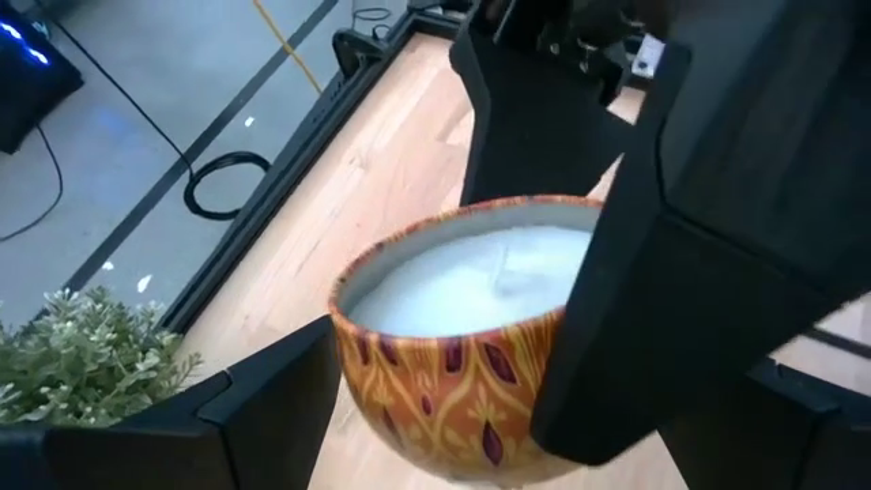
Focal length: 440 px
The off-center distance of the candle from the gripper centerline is 1 millimeter right.
